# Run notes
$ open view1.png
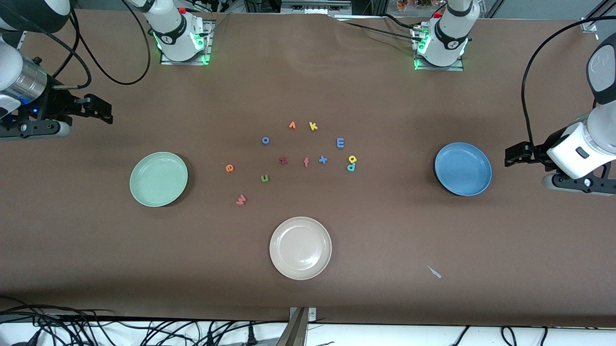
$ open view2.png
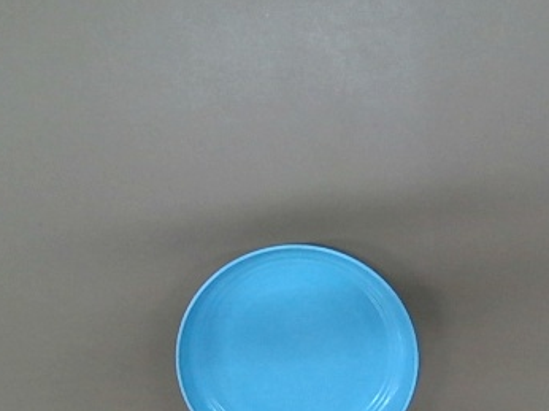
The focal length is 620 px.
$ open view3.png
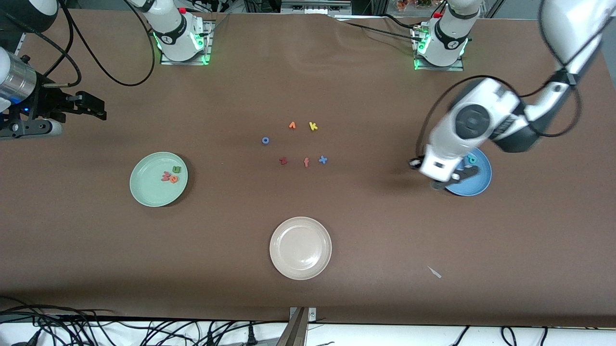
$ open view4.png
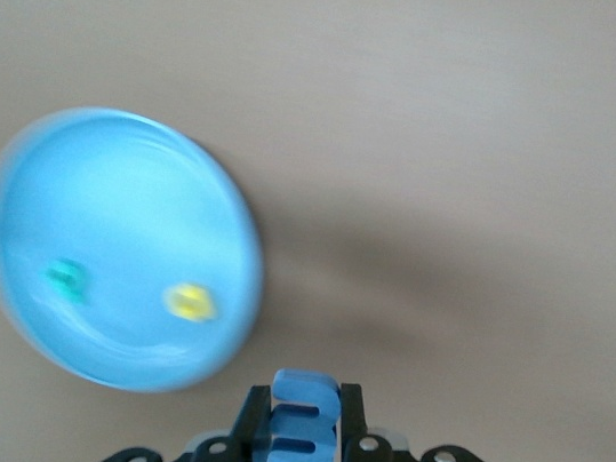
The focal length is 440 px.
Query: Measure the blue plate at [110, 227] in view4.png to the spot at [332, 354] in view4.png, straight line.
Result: 18.7 centimetres.
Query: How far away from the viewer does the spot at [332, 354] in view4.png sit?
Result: 31.9 centimetres.
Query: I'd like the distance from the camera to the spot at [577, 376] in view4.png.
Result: 28.7 centimetres.
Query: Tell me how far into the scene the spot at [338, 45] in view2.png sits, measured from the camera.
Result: 47.8 centimetres.
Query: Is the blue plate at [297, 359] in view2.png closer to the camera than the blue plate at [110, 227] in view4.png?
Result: No.
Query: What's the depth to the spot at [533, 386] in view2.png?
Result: 50.6 centimetres.
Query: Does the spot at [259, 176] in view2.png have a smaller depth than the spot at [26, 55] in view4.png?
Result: No.
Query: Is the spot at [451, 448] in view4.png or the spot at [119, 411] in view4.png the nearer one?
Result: The spot at [451, 448] in view4.png.
